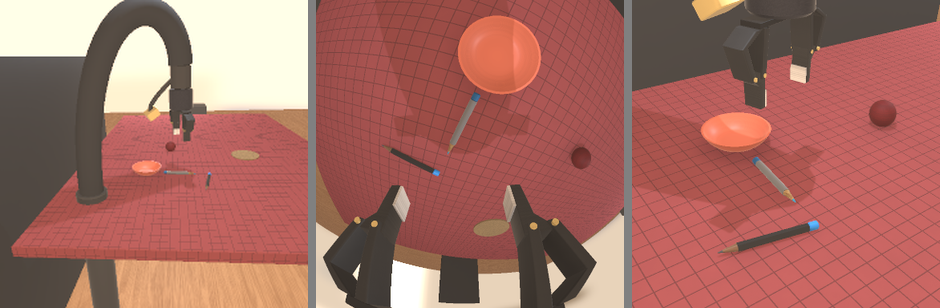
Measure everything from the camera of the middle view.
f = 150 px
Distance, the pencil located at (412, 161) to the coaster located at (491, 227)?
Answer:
Just about 28.2 cm.
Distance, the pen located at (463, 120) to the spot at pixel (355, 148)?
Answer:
Just about 22.7 cm.
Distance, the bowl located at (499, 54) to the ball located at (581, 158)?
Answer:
Just about 21.8 cm.
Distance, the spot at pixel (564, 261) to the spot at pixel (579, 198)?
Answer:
Just about 38.8 cm.
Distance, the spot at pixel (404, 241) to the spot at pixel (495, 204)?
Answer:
Just about 41.3 cm.
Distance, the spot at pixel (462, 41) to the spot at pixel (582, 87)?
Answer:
Just about 20.1 cm.
